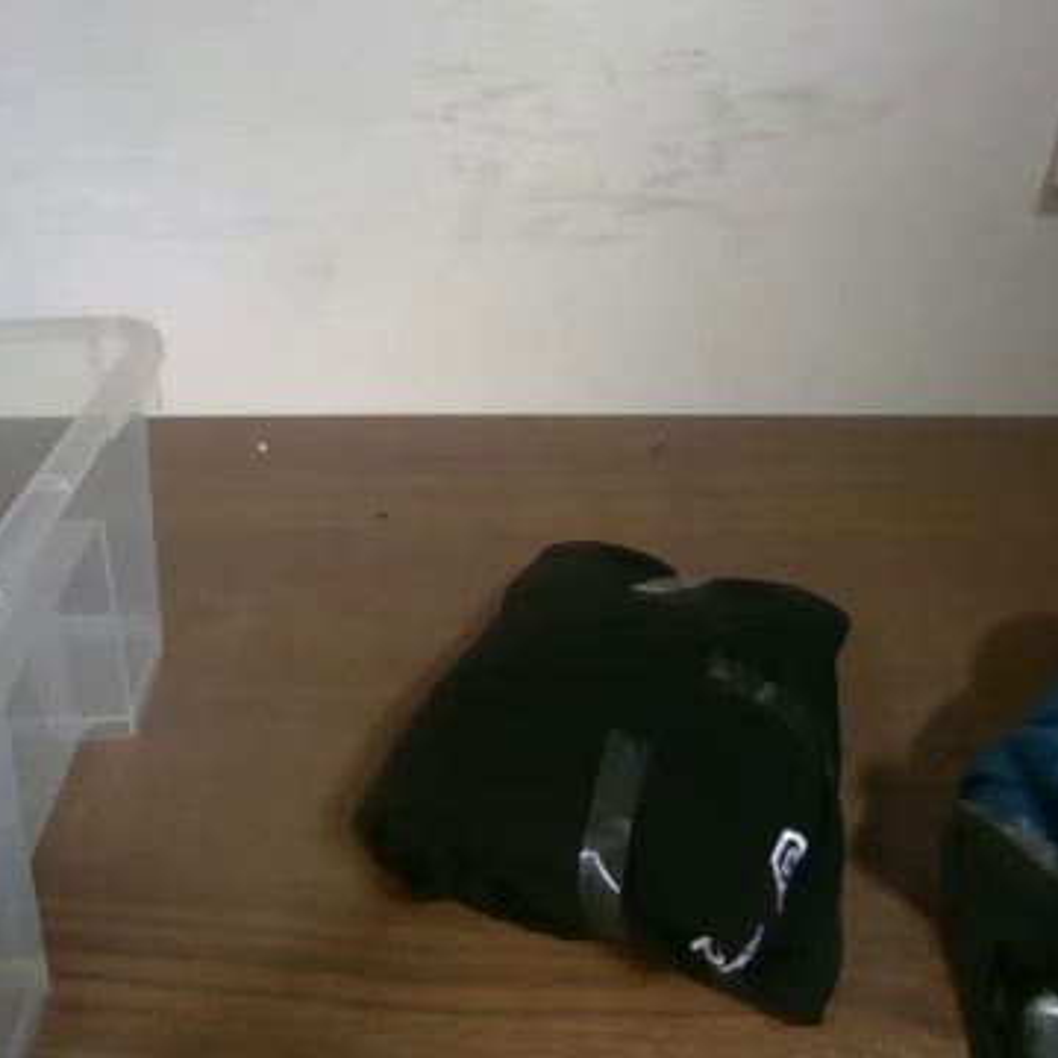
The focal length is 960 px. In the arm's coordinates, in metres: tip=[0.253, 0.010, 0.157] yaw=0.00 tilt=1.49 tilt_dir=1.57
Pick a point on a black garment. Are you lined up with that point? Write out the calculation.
Black garment: pixel (603, 659)
Spot straight below the gripper: below the picture
Gap right in the picture ≈ 0.062 m
Gap up in the picture ≈ 0.189 m
Picture right, in the arm's axes = (cos(yaw), sin(yaw)) = (cos(0.00), sin(0.00)) = (1.000, 0.000)
Picture up, in the arm's axes = (-sin(yaw), cos(yaw)) = (0.000, 1.000)
Move = gap right × picture right + gap up × picture up = 0.062 × (1.000, 0.000) + 0.189 × (0.000, 1.000) = (0.062, 0.189) m
New position = tip + move = (0.253, 0.010) + (0.062, 0.189) = (0.315, 0.199) m
Distance to move = √(0.062² + 0.189²) = 0.199 m
Lined up (within 0.02 m)? 0.199 ≥ 0.02, so no
